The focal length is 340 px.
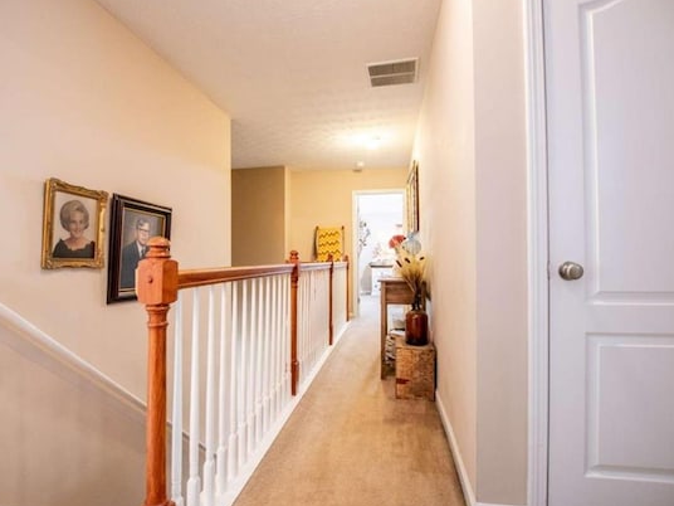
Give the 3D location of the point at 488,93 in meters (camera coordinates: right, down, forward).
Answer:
(0.57, -0.60, 1.30)

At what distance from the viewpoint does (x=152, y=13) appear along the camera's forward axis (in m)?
2.21

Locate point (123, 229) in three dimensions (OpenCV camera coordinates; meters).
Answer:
(-1.48, -0.16, 2.27)

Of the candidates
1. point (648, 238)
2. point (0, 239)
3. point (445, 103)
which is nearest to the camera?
point (648, 238)

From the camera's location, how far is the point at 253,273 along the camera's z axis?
173cm

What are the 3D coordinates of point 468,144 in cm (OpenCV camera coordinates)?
(54, -45, 142)

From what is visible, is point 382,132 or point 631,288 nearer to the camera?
point 631,288

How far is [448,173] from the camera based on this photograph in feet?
6.38

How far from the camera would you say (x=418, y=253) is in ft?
9.90

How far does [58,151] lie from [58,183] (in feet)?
0.62

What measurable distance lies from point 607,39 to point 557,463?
1526mm

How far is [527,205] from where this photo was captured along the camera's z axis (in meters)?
1.27

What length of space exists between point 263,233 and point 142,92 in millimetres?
3486

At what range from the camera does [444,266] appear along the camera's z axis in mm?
2100

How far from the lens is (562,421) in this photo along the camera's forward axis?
125cm

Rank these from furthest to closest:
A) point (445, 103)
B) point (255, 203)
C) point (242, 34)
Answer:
point (255, 203) → point (242, 34) → point (445, 103)

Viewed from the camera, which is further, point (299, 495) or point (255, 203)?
point (255, 203)

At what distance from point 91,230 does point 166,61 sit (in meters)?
1.61

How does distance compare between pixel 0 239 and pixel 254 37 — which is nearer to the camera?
pixel 0 239

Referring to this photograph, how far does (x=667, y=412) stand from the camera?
1211mm

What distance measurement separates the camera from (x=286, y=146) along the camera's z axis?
4.91 meters

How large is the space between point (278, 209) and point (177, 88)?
3065mm

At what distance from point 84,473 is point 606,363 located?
9.07 ft
